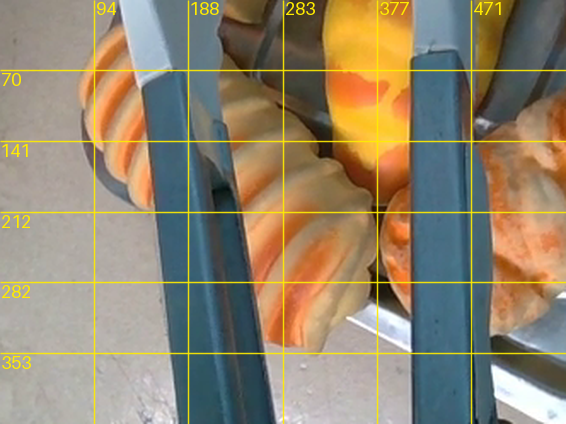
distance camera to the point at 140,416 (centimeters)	30.5
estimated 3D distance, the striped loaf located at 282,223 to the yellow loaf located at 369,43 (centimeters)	6.6
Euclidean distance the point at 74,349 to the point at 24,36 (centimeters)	14.8
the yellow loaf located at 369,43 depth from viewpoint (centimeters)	21.8
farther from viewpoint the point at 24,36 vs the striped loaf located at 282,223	point at 24,36
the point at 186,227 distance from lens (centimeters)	8.8
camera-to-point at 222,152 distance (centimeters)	9.7
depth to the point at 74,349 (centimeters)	31.7
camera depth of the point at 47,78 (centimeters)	31.8
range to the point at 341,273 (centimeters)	21.0
